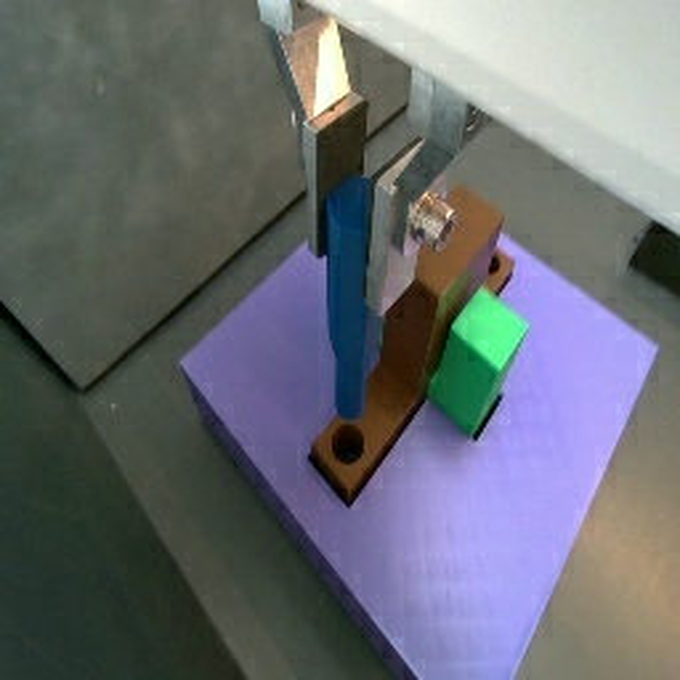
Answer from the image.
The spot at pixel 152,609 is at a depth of 8.5 in.
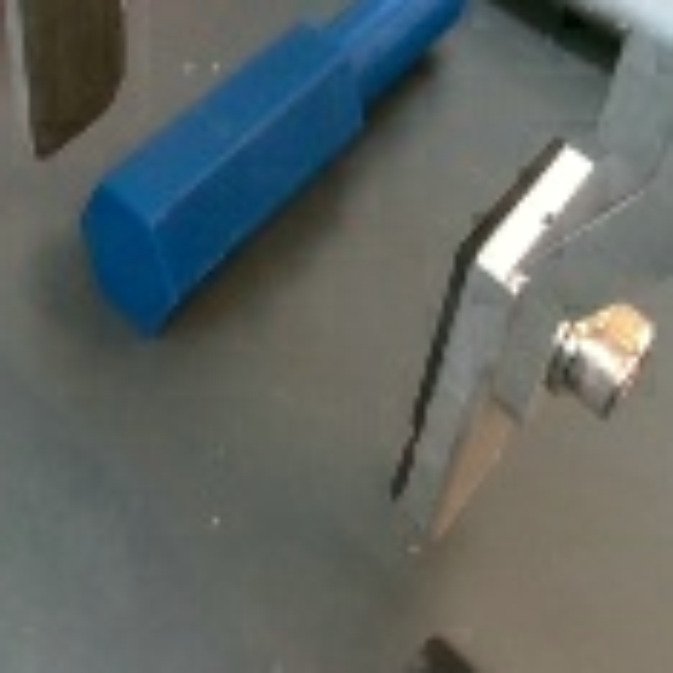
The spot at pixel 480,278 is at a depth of 4.4 in.
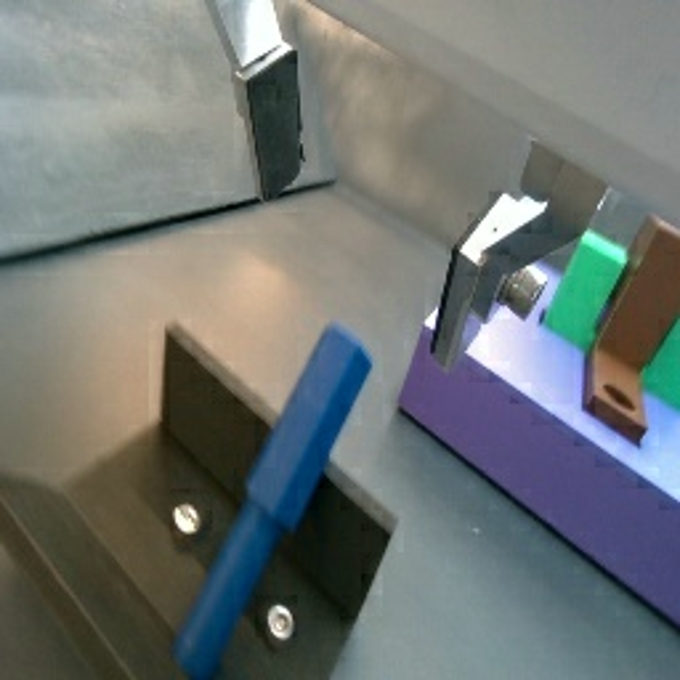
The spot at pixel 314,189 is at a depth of 21.7 in.
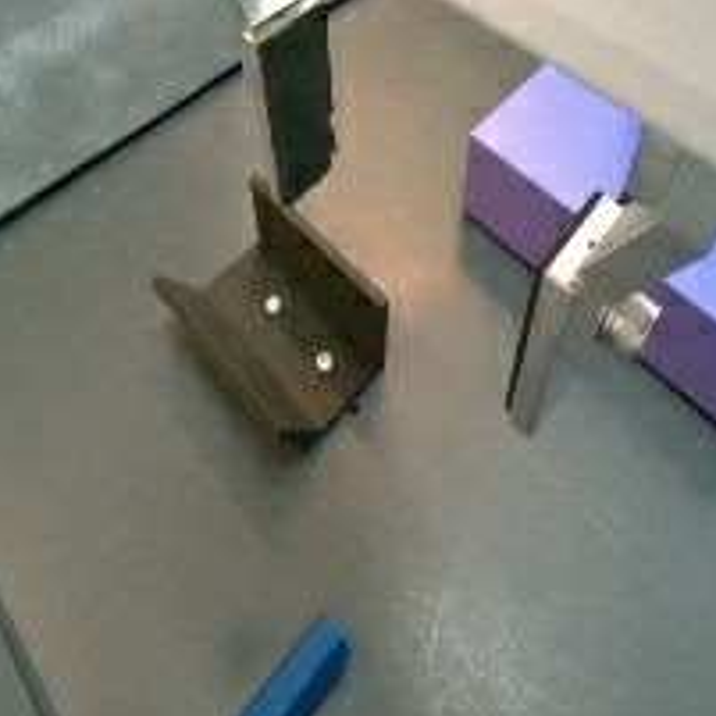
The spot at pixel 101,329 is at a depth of 14.9 in.
